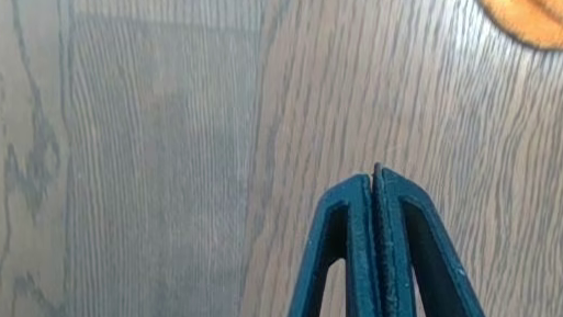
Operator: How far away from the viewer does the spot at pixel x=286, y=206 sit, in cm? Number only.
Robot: 49.7
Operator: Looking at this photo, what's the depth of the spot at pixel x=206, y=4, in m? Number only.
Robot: 0.482
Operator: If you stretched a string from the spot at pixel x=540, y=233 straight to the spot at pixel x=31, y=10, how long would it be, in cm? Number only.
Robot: 38.0
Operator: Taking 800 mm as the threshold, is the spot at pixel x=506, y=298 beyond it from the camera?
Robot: nope
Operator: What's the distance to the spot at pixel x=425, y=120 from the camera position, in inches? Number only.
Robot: 18.9
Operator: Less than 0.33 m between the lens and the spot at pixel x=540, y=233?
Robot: nope
